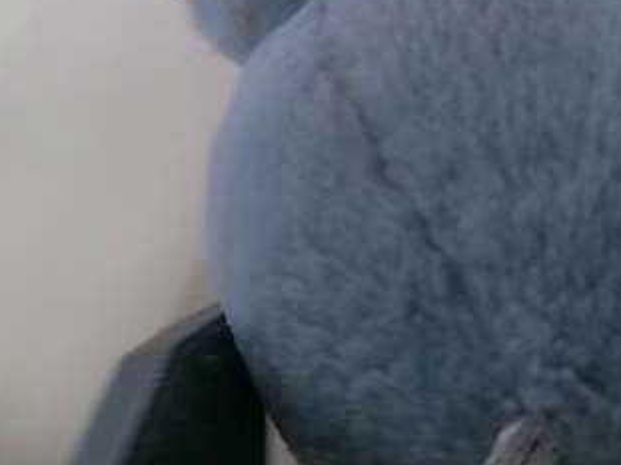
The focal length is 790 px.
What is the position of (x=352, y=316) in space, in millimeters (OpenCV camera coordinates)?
(4, 8, 75)

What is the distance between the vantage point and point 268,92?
3.46 inches

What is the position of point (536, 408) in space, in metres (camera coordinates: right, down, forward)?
(0.020, 0.016, 0.069)

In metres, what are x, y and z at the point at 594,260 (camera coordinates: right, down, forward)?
(0.025, 0.002, 0.067)

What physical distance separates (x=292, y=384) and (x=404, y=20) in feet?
0.127

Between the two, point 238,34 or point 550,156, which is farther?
point 238,34

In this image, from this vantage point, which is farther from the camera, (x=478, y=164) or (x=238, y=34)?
(x=238, y=34)

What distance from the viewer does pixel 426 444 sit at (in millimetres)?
74

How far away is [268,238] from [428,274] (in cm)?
1.9

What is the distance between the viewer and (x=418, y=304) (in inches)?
2.81

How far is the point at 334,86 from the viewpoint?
0.080 metres

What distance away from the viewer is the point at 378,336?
0.243ft

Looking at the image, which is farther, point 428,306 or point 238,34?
point 238,34

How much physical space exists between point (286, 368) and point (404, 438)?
14 mm

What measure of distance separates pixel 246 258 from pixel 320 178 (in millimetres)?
13

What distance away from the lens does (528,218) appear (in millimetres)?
69

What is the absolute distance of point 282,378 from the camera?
3.21 inches

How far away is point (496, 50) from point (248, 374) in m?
0.043

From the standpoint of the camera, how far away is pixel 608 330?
0.067m

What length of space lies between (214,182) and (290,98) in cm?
1.4

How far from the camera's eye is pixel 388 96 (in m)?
0.076
